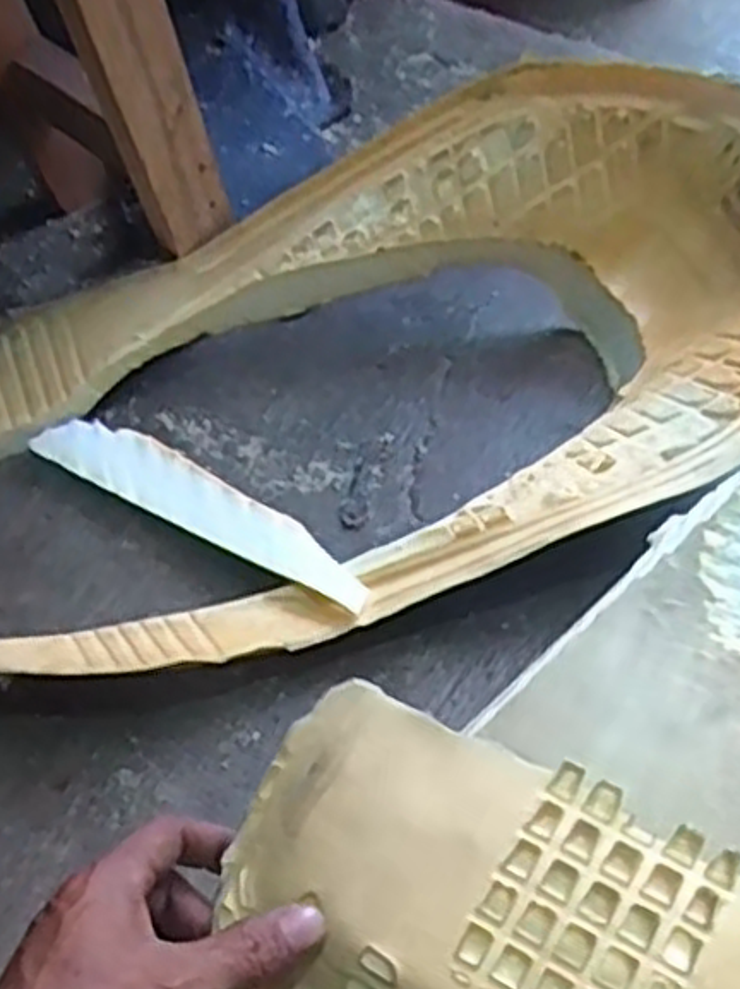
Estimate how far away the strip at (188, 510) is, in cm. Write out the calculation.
Edge pixels: (45, 429), (368, 592)
Actual size ≈ 24.9 cm
Apparent size = sqrt((368 - 45)^2 + (592 - 429)^2) = 362 px
Focal length ≈ 1080 px
Depth = focal length * actual size / apparent size = 1080 * 24.9 / 362 = 74.3 cm
